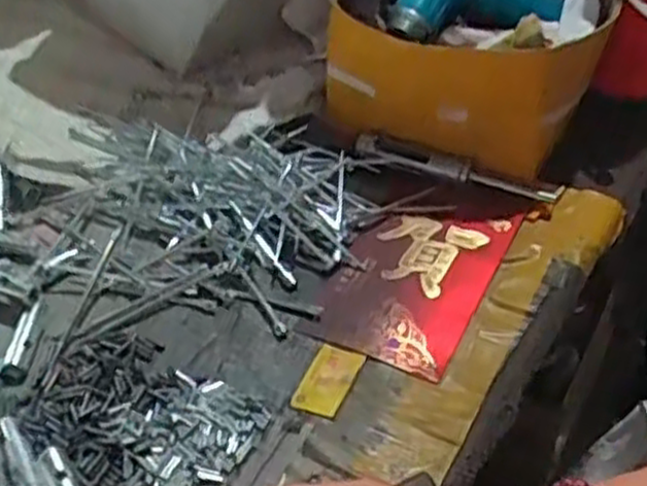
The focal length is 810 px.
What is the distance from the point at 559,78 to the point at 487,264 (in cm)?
12.1

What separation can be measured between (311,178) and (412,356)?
14.5 centimetres

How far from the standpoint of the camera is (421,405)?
405 millimetres

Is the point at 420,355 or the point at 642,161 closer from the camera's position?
the point at 420,355

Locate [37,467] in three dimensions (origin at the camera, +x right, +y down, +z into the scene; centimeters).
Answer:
(-13.0, 10.4, 37.9)

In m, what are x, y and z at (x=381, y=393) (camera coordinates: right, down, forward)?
(0.030, 0.078, 0.413)

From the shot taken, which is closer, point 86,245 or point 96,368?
point 96,368

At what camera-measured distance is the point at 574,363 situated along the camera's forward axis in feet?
2.719

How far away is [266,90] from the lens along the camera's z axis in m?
0.618

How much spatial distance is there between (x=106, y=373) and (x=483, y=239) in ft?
0.757

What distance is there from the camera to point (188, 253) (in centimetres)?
48.6

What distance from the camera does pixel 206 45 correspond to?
2.057 feet

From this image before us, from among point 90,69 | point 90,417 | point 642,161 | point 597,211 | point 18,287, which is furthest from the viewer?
point 90,69

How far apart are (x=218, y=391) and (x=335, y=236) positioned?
4.87 inches

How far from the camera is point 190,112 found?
1.936 ft

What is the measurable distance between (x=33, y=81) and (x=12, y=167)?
5.32 inches

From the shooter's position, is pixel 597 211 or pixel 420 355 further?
pixel 597 211

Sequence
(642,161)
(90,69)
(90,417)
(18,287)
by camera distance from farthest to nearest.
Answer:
(90,69) > (642,161) > (18,287) > (90,417)

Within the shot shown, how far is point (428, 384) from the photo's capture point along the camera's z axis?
41.7 cm

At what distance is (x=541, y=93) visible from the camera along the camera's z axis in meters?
0.488

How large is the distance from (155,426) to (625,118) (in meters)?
0.440

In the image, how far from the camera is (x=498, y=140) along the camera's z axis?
519 mm

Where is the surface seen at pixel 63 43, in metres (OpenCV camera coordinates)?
(-0.197, -0.151, 0.655)
